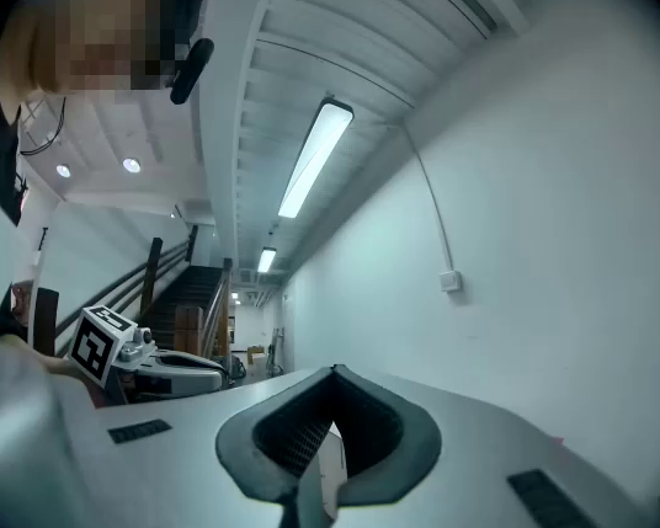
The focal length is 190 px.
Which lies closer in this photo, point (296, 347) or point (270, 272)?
point (296, 347)

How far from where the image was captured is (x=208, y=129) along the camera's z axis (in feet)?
3.245

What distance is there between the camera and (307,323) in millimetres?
2712

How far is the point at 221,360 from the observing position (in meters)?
2.641

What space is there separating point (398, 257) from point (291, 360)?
3271 mm

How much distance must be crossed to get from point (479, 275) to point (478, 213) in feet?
0.913

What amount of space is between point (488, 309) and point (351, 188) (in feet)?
5.371

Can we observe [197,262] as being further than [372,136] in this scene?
Yes

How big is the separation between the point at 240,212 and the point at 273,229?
61.4 centimetres

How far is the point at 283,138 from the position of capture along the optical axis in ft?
4.529

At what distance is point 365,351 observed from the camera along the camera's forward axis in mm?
1357

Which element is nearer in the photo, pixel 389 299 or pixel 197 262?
pixel 389 299

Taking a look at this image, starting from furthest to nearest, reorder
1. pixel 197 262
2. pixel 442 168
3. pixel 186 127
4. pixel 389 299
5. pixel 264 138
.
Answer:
pixel 197 262, pixel 186 127, pixel 264 138, pixel 389 299, pixel 442 168

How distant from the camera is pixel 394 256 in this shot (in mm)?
1196

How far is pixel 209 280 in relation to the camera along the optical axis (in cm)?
426.6

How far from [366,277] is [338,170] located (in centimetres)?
109.6

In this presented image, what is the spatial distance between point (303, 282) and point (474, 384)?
2704 mm

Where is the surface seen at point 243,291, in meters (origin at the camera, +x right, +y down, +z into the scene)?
(-2.353, 0.714, 4.734)

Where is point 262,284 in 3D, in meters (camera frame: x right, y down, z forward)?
(-1.736, 0.530, 4.627)

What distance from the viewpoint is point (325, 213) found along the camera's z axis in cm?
244.3

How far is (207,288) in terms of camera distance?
392.8 centimetres

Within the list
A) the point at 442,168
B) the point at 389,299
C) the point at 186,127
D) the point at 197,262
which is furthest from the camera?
the point at 197,262

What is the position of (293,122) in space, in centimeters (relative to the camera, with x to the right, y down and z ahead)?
(-28.1, -109.8, 124.7)
